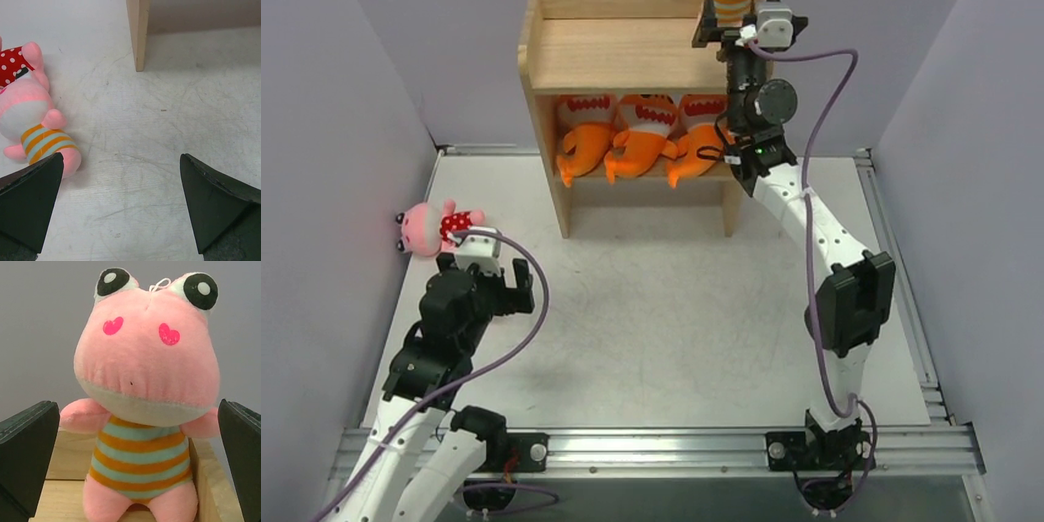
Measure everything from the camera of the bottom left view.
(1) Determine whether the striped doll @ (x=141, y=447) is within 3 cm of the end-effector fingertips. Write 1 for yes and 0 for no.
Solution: 0
